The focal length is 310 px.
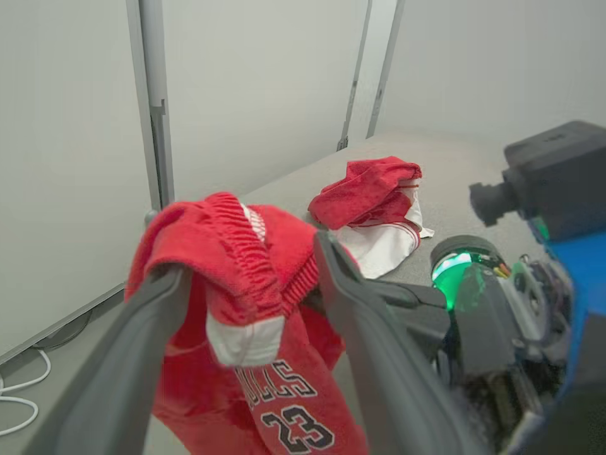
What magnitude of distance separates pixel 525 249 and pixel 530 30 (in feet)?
3.204

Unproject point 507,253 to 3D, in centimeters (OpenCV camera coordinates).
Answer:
(32.6, 4.1, 52.9)

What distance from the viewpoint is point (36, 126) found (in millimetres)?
455

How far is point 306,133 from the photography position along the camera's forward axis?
1.238 metres

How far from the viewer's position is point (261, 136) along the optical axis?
994 mm

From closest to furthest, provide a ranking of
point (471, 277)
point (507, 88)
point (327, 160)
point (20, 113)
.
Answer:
1. point (471, 277)
2. point (20, 113)
3. point (327, 160)
4. point (507, 88)

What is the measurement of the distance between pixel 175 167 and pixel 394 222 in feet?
1.809

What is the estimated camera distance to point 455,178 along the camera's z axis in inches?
30.35

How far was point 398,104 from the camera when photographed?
4.507ft

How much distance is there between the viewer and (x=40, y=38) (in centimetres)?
41.5

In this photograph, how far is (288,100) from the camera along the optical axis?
3.447 ft

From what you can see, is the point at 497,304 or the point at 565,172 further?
the point at 497,304

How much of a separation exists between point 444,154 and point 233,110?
0.634 meters

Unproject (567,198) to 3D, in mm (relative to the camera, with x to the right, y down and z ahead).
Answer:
(81, -9, 102)

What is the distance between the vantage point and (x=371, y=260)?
0.450 m

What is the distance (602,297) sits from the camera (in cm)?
8.8

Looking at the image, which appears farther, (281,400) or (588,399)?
(281,400)

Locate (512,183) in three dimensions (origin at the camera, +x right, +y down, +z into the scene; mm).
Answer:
(72, -15, 113)

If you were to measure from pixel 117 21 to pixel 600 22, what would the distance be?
141.2cm

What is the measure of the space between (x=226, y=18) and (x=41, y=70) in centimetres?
44.0

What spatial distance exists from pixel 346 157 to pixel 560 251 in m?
0.818

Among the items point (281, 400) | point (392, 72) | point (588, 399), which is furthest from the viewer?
point (392, 72)

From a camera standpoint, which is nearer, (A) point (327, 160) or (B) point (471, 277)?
(B) point (471, 277)
